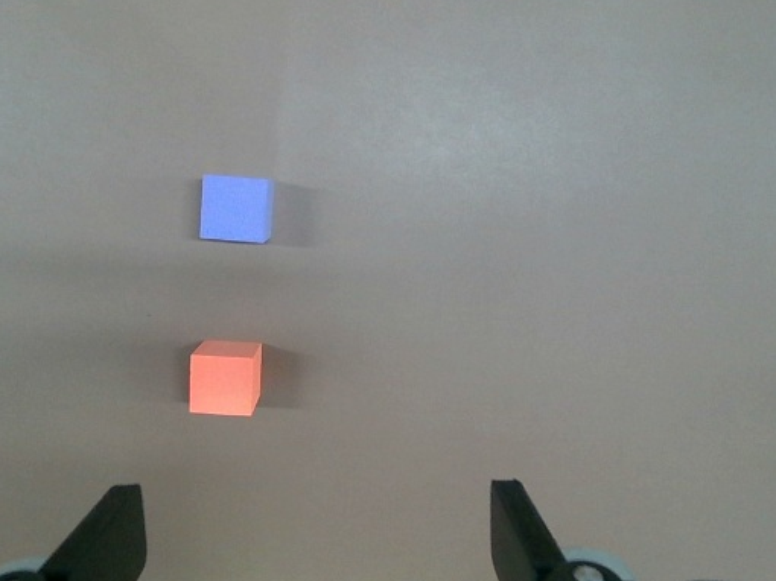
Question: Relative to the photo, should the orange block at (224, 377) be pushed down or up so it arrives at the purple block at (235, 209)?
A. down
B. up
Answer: B

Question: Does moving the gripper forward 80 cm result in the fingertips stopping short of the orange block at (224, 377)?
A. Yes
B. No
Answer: B

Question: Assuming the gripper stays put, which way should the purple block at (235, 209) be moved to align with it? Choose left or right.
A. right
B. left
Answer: A

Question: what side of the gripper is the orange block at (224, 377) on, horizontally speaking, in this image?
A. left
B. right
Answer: A

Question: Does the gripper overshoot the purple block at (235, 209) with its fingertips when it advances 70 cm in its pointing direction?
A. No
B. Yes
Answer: B

